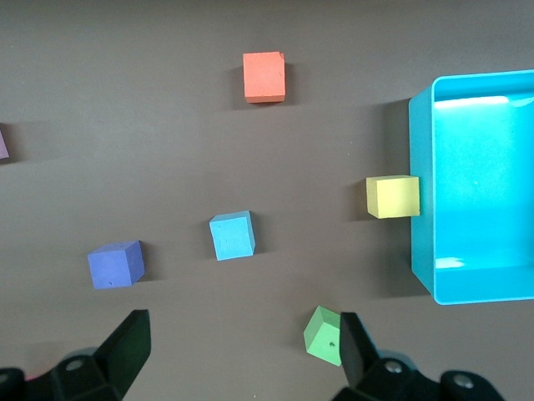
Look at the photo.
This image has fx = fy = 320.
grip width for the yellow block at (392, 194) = 7.7 centimeters.
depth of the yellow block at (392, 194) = 48.5 centimeters.
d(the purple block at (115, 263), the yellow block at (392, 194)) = 44.4 centimeters.
